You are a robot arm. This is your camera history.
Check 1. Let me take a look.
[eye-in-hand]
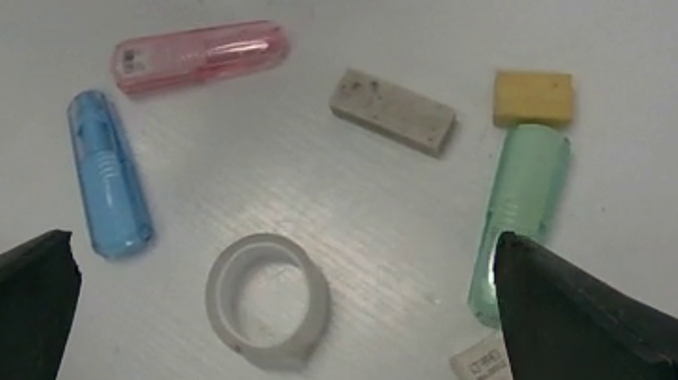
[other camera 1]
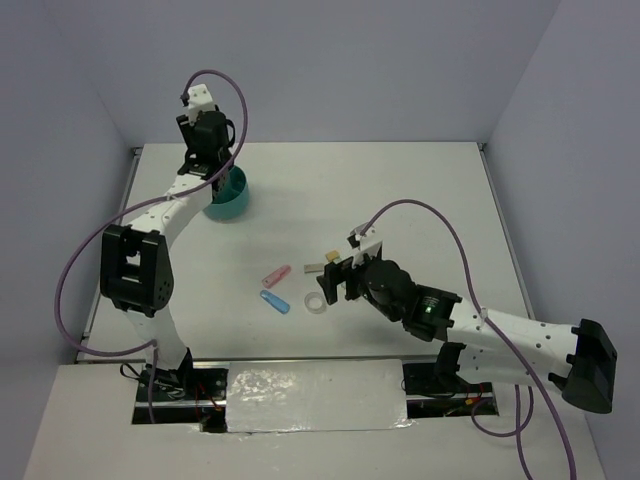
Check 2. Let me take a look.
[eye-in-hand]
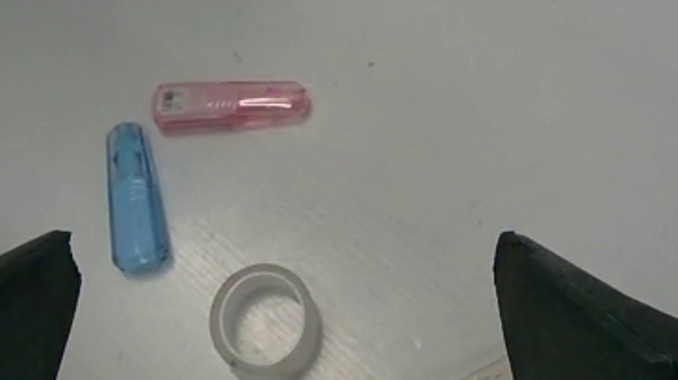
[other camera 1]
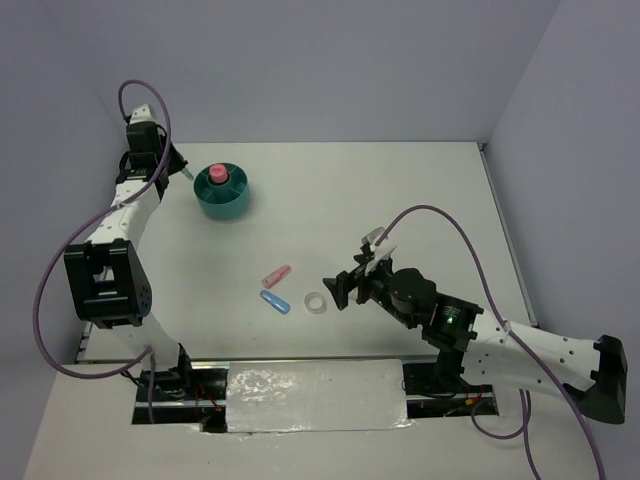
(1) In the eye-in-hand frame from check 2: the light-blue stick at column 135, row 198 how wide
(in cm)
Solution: ~3 cm.
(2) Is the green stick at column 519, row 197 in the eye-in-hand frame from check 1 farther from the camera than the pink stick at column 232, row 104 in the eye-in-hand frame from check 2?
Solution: No.
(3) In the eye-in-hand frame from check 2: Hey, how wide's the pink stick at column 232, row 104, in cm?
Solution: ~3 cm.
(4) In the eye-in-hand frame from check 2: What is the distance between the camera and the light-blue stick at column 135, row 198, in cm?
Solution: ~37 cm.
